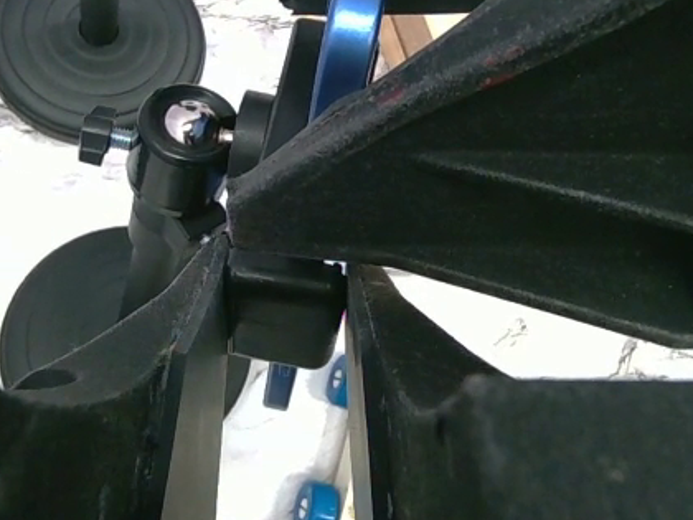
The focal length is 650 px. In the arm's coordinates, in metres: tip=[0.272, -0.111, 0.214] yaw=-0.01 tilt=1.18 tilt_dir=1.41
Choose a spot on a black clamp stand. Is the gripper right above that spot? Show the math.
Black clamp stand: at (89, 25)
Spot straight below the gripper: (291, 259)
Offset right in the image ≈ -0.055 m
Offset up in the image ≈ 0.134 m
Image right, in the arm's axes = (cos(yaw), sin(yaw)) = (cos(-0.01), sin(-0.01)) = (1.000, -0.010)
Image up, in the arm's axes = (-sin(yaw), cos(yaw)) = (0.010, 1.000)
Move = offset right × image right + offset up × image up = -0.055 × (1.000, -0.010) + 0.134 × (0.010, 1.000) = (-0.054, 0.135) m
Target = tip + move = (0.272, -0.111) + (-0.054, 0.135) = (0.218, 0.024) m
Length of the move = √((-0.054)² + 0.135²) = 0.145 m
Lined up (within 0.02 m)? 0.145 ≥ 0.02, so no
